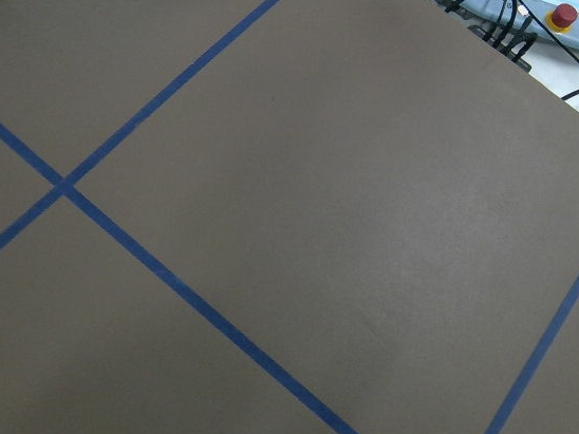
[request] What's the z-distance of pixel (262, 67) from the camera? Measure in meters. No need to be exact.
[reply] Close to 0.47 m.
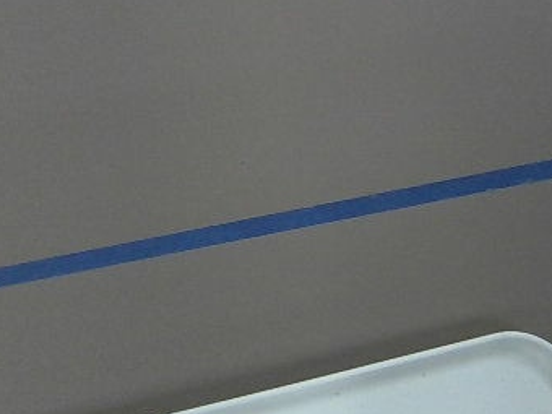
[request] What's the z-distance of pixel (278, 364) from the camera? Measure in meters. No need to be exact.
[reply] Close to 0.39 m.
